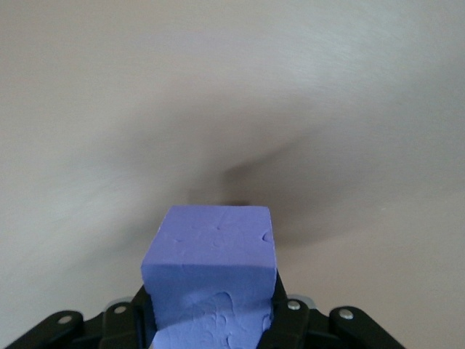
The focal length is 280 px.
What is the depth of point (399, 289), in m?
0.215
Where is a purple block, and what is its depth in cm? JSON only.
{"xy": [208, 268], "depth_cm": 12.3}
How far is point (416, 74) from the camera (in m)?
0.176
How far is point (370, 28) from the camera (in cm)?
17.2
